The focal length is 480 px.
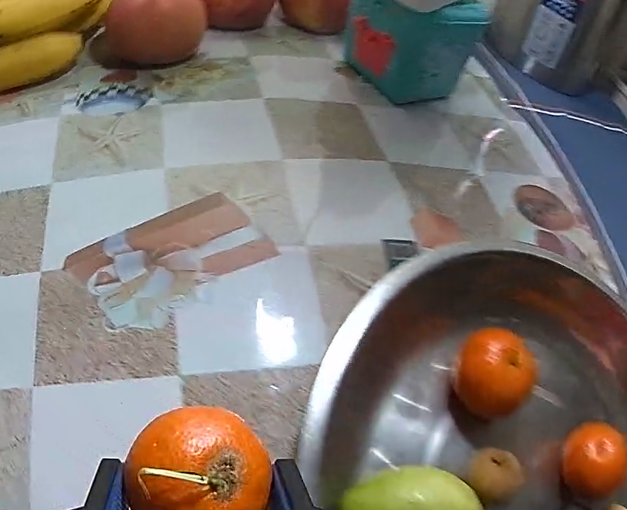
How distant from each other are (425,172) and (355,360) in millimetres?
158

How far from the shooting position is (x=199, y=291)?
0.217 m

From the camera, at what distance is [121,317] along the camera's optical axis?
0.202 metres

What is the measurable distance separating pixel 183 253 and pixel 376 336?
0.102 metres

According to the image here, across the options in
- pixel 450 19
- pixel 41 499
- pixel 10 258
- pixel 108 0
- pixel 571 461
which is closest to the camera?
pixel 41 499

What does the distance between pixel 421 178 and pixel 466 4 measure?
136mm

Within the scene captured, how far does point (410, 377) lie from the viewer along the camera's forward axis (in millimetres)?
211

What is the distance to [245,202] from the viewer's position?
251mm

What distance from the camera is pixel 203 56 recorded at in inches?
13.23

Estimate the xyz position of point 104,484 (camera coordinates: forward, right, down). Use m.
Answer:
(0.089, -0.046, 0.051)

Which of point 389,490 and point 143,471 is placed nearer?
point 143,471

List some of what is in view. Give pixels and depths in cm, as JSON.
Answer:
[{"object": "steel bowl", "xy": [386, 316], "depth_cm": 19.6}, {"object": "teal box", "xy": [409, 44], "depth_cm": 29.5}]

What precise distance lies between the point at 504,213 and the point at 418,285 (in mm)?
123

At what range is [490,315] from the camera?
23.7 centimetres

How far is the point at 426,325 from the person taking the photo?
21.9cm

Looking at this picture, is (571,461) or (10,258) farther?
(10,258)

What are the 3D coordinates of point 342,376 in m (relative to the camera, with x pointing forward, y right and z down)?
(0.172, 0.012, 0.045)

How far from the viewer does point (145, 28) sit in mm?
286
